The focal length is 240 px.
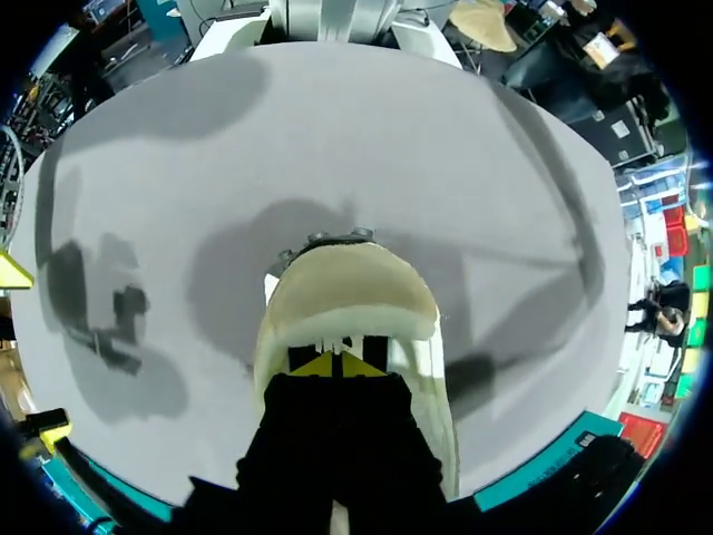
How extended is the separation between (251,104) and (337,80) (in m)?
0.087

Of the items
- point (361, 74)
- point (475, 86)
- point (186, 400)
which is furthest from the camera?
point (475, 86)

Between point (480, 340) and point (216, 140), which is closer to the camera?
point (216, 140)

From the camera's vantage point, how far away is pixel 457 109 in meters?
0.200

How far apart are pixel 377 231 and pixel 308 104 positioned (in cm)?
13.4

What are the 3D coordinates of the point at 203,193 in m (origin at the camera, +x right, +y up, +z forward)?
(-0.119, 0.060, 0.160)

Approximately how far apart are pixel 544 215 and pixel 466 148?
0.136 metres

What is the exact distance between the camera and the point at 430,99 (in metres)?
0.195

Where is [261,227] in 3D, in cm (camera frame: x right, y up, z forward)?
(-6.5, 2.9, 16.7)

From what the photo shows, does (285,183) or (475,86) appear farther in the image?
(475,86)

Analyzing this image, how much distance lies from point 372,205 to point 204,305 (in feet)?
0.506

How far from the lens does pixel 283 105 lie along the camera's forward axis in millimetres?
172

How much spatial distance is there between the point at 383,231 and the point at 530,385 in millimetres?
269

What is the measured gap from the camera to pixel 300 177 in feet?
0.566

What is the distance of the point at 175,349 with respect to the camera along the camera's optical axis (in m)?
0.151

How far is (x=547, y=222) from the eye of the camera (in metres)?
0.213

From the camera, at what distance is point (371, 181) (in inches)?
7.11

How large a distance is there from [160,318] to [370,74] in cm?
30.9

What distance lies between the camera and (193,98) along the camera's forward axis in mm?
158

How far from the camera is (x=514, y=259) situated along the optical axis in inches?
7.87

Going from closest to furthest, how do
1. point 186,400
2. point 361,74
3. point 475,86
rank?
point 186,400
point 361,74
point 475,86

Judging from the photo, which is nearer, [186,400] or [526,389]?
[186,400]

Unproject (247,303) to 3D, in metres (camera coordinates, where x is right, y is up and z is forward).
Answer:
(-0.075, -0.027, 0.163)
